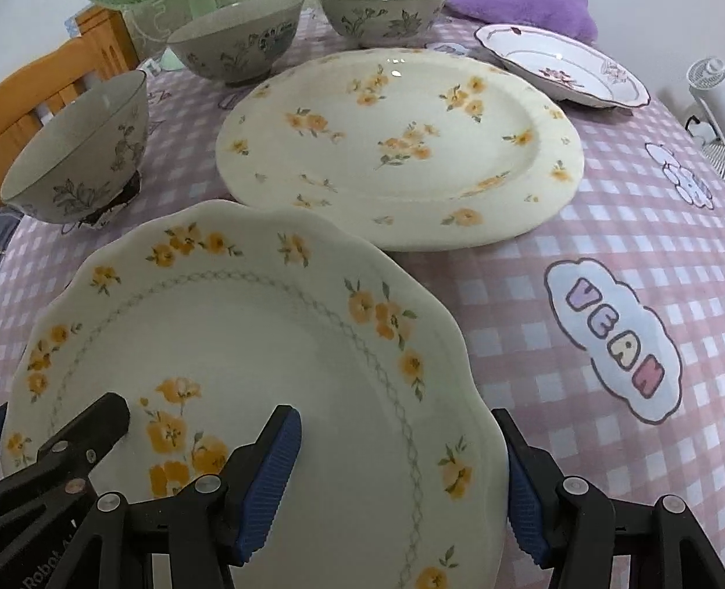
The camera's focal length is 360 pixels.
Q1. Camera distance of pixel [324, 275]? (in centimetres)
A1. 13.2

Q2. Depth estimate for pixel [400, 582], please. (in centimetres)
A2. 8.6

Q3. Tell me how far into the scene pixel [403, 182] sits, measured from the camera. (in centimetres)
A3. 18.4

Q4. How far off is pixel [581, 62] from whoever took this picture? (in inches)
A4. 11.0

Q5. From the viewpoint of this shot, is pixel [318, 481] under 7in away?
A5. yes

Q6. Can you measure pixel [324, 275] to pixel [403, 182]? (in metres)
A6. 0.082

